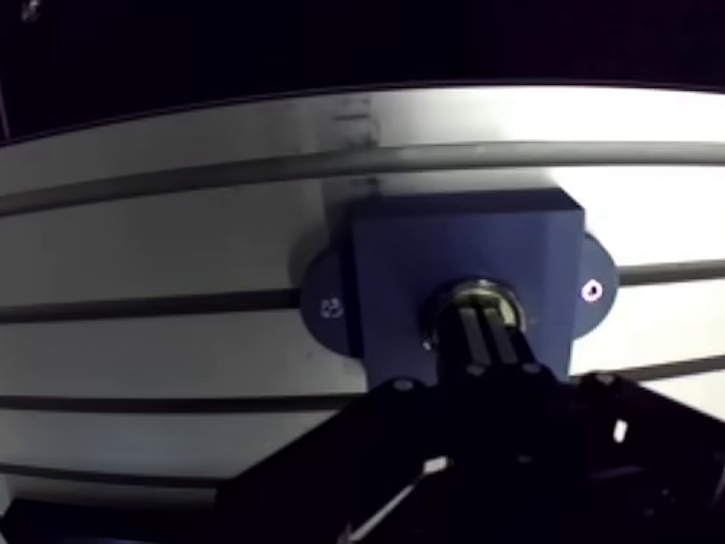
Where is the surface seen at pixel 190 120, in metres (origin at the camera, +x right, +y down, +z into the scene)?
(-0.059, -0.052, 0.180)

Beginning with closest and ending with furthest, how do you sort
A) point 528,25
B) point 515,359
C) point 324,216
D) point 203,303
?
1. point 515,359
2. point 528,25
3. point 324,216
4. point 203,303

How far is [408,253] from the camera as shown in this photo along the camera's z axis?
0.175 metres

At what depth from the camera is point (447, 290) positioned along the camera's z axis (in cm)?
17.7

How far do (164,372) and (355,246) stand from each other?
10.9cm

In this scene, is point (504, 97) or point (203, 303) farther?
point (203, 303)

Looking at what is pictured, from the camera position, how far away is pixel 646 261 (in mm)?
199

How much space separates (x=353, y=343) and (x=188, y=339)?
0.226 ft

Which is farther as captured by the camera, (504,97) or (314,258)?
(314,258)

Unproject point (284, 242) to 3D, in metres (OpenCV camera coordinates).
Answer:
(-0.028, -0.011, 0.199)

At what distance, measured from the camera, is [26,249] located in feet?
0.660

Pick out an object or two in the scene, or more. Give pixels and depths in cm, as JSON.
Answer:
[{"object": "housing", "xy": [405, 261], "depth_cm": 17.6}, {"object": "bearing", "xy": [481, 294], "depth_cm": 17.4}]

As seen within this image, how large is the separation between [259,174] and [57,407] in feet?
0.523

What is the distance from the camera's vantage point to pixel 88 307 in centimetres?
21.8

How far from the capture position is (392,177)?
0.188 m

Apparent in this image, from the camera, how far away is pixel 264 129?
181 millimetres

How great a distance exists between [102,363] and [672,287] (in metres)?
0.246

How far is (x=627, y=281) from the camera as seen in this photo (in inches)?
8.11
